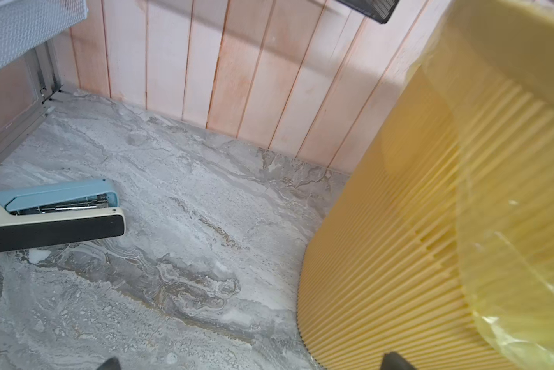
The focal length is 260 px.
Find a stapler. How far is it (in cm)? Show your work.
Position in the image: (68, 211)
Endpoints: (27, 187), (35, 247)
Size in the image = √((35 - 27)² + (247 - 187)²) = 61 px
Physical size ≈ 6.2 cm
Depth = focal length × physical size / size in the image = 260 × 6.2 / 61 = 26.4 cm
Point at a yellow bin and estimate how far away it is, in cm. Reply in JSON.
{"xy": [507, 127], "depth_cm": 11.6}
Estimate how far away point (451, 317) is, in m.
0.169
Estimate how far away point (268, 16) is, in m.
0.406
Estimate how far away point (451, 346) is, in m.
0.188
